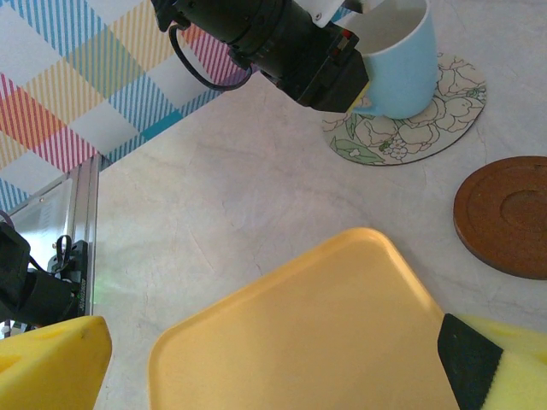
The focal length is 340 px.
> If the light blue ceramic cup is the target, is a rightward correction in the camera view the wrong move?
no
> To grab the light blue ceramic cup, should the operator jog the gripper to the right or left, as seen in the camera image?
right
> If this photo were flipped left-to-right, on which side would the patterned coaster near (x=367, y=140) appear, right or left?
left
